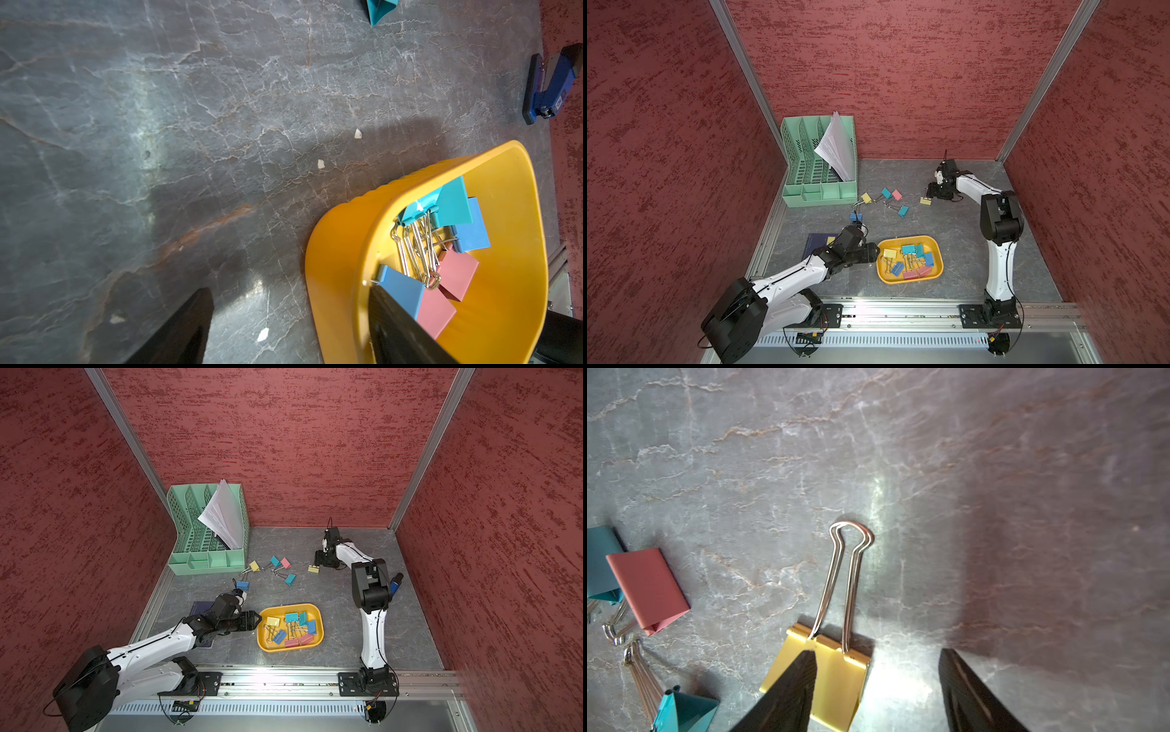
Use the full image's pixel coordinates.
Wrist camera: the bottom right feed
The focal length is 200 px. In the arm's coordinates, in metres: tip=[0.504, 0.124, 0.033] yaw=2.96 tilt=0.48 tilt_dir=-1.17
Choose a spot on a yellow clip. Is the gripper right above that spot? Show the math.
Yellow clip: at (836, 680)
Where the gripper would land: (885, 643)
Error right in the picture ≈ -0.024 m
Error up in the picture ≈ -0.018 m
Picture right, in the arm's axes = (cos(yaw), sin(yaw)) = (cos(2.96), sin(2.96)) = (-0.984, 0.181)
Picture up, in the arm's axes = (-sin(yaw), cos(yaw)) = (-0.181, -0.984)
Move = error right · picture right + error up · picture up = -0.024 · (-0.984, 0.181) + (-0.018) · (-0.181, -0.984) = (0.027, 0.013) m
Target = tip + move = (0.504, 0.124) + (0.027, 0.013) = (0.531, 0.137) m
Distance to move = √(0.027² + 0.013²) = 0.030 m
Lined up (within 0.02 m)? 0.030 ≥ 0.02, so no
